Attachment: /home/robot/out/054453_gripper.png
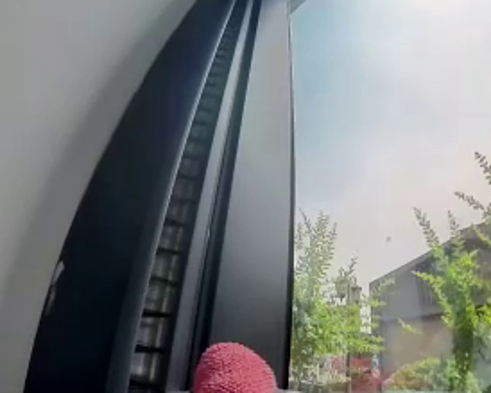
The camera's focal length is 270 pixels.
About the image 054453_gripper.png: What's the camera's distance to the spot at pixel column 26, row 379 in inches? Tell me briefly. The depth is 3.2 inches.
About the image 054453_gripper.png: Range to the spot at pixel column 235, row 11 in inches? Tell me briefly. 11.2 inches.
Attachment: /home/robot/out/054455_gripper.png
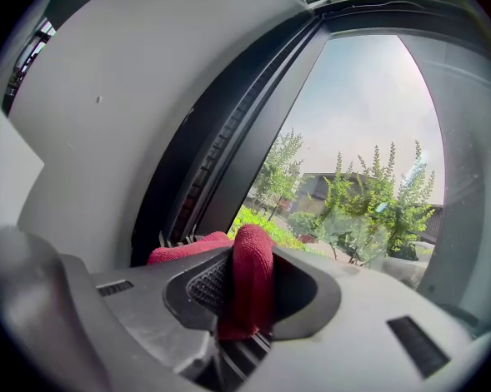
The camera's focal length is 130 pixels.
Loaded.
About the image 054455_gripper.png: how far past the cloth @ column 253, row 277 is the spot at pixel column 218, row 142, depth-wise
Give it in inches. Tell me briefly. Roughly 2.5 inches.
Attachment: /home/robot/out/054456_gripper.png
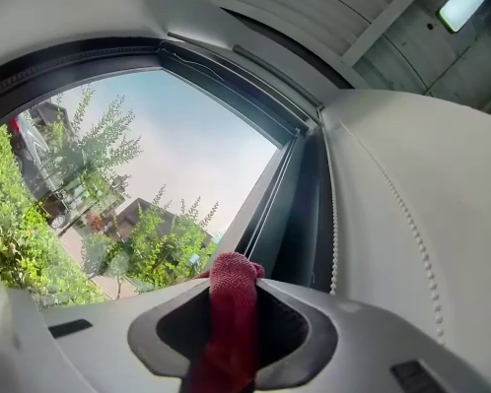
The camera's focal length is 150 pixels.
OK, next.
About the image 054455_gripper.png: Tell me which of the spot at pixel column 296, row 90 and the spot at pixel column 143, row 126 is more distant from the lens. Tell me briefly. It would be the spot at pixel column 296, row 90.
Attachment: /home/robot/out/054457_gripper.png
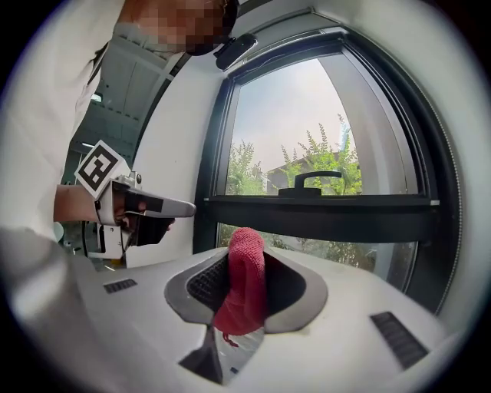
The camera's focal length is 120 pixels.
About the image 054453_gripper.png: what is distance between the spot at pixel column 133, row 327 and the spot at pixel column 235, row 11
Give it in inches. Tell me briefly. I get 12.7 inches.
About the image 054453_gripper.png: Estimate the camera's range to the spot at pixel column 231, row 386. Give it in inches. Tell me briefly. I'd estimate 2.6 inches.
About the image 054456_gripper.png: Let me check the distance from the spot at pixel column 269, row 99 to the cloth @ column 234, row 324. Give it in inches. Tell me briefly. Close to 21.2 inches.
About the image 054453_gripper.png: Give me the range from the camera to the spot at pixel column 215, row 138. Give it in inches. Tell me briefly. The spot at pixel column 215, row 138 sits about 6.5 inches away.
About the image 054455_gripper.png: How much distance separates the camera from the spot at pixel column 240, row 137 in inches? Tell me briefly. 5.9 inches.
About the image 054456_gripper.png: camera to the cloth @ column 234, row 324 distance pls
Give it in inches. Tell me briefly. 2.7 inches from the camera.
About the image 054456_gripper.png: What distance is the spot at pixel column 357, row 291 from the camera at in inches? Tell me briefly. Depth: 3.6 inches.
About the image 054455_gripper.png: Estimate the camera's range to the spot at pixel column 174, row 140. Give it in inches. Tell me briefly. 5.5 inches.
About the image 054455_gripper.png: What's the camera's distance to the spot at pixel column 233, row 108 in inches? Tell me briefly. Close to 5.2 inches.
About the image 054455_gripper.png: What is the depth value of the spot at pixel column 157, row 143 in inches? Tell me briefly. It's about 5.1 inches away.
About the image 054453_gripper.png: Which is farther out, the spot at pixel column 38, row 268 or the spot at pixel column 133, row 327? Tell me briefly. Farther: the spot at pixel column 38, row 268
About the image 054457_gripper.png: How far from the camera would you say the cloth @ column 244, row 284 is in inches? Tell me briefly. The cloth @ column 244, row 284 sits about 3.1 inches away.
